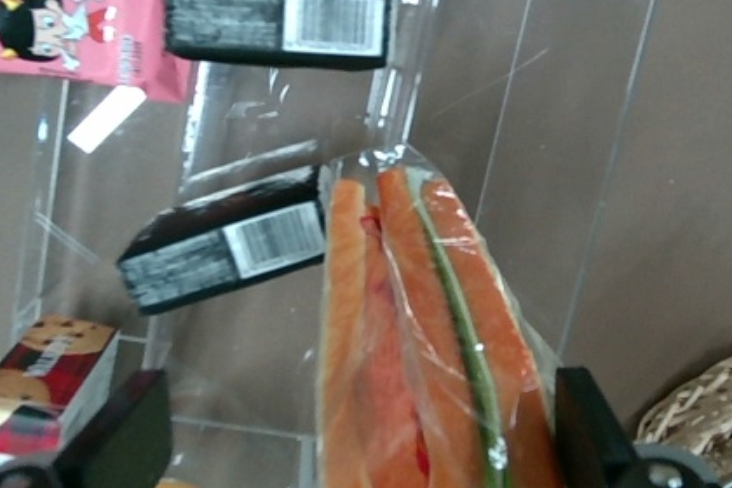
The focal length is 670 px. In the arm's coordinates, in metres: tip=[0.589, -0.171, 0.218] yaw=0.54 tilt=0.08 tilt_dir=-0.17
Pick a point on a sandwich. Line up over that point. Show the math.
Sandwich: at (431, 372)
Spot straight below the gripper: (368, 376)
Error right in the image ≈ 0.014 m
Error up in the image ≈ 0.004 m
Image right, in the arm's axes = (cos(yaw), sin(yaw)) = (cos(0.54), sin(0.54)) = (0.858, 0.514)
Image up, in the arm's axes = (-sin(yaw), cos(yaw)) = (-0.514, 0.858)
Move = error right * image right + error up * image up = 0.014 * (0.858, 0.514) + 0.004 * (-0.514, 0.858) = (0.010, 0.011) m
Target = tip + move = (0.589, -0.171) + (0.010, 0.011) = (0.599, -0.160) m
Distance to move = sqrt(0.010^2 + 0.011^2) = 0.015 m
Lined up before moving (within 0.02 m)? 0.015 < 0.02, so yes
